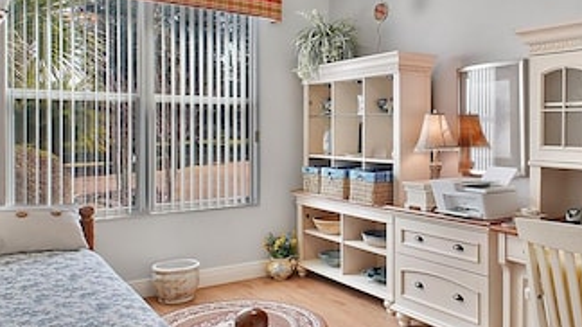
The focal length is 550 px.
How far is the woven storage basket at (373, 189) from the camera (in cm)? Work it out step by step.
Edge pixels: (349, 190), (393, 190)
Real size ~ 31.2 cm
Size in the image = 393 - 349 = 44 px
Distance from the camera = focal length * real size / size in the image = 550 * 31.2 / 44 = 390.0 cm
